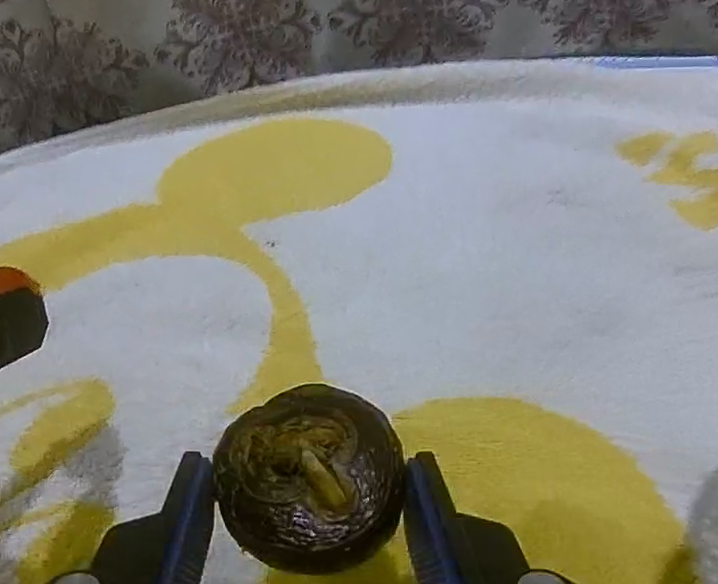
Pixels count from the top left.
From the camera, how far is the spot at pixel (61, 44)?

Depth: 46.0 centimeters.

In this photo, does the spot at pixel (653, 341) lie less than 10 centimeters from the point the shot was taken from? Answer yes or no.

No

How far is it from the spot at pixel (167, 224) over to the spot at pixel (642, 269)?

Looks like 25.1 centimeters.

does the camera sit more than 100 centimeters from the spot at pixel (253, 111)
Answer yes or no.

No

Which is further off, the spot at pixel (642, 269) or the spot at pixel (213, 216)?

The more distant is the spot at pixel (213, 216).

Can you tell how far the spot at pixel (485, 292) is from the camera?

Roughly 26.3 centimeters.

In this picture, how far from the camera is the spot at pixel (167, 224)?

The camera is 34.4 centimeters from the spot at pixel (167, 224).

